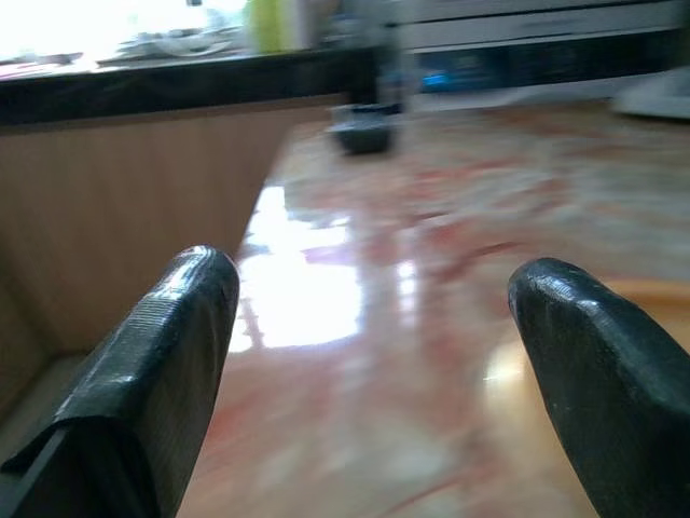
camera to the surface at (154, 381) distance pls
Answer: around 6.0 centimetres
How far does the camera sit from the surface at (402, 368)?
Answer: around 22.6 centimetres
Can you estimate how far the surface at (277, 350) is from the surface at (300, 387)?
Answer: around 3.3 centimetres
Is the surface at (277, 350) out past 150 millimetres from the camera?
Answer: yes
